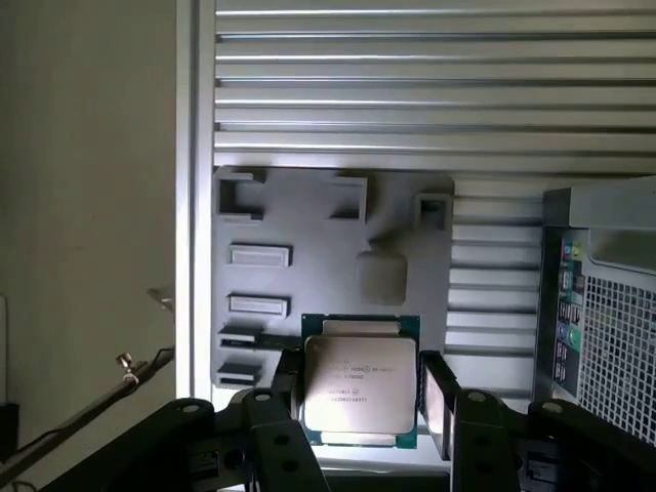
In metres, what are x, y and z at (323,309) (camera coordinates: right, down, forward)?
(-0.004, 0.053, 0.363)

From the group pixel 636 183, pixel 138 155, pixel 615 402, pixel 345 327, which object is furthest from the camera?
pixel 138 155

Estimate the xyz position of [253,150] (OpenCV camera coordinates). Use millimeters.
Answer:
(-67, -91, 365)

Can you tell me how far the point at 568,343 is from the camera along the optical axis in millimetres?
317

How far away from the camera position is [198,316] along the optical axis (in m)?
0.382

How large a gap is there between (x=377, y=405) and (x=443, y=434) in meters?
0.031

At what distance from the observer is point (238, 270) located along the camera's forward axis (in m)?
0.365

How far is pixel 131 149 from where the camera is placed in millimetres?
1266

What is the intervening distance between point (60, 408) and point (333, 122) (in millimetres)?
1486

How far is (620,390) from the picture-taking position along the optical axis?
0.254m

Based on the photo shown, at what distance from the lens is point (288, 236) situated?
36.1cm

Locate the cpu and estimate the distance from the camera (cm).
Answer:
(360, 384), 13.8 cm

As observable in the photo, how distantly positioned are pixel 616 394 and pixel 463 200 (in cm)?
18.0

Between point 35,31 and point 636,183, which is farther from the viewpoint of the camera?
point 35,31

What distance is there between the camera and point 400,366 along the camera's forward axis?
138 millimetres

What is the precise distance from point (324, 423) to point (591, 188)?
0.243m

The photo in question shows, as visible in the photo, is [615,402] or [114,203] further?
[114,203]

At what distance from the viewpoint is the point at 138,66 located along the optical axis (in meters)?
1.249
